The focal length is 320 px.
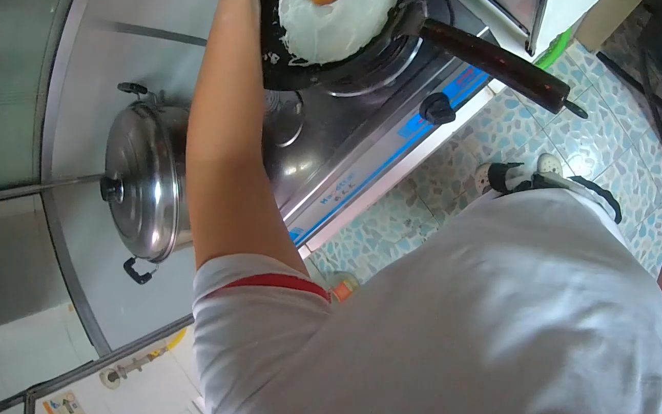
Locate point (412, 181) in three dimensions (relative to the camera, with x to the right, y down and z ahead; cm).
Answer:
(35.5, -10.8, 134.4)

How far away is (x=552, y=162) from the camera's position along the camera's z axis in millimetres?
982

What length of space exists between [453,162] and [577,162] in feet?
1.755

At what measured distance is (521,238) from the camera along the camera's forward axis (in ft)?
0.768

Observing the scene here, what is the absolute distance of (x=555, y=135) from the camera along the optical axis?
3.187 ft

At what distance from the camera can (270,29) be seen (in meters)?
0.463

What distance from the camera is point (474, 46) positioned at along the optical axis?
253 mm

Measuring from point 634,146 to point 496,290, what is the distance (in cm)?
122.6

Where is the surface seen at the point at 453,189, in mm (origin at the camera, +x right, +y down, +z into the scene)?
(507, -69, 1246)

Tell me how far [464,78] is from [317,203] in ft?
1.083

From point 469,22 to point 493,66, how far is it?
0.592 ft

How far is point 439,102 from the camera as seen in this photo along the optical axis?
0.433m

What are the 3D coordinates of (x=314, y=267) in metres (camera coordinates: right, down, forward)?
(-0.091, 0.316, 1.644)

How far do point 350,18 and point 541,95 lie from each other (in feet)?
0.994

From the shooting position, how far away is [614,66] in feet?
2.478

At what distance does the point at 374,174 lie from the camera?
1.790ft

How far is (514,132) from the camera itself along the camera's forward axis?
105.6 centimetres
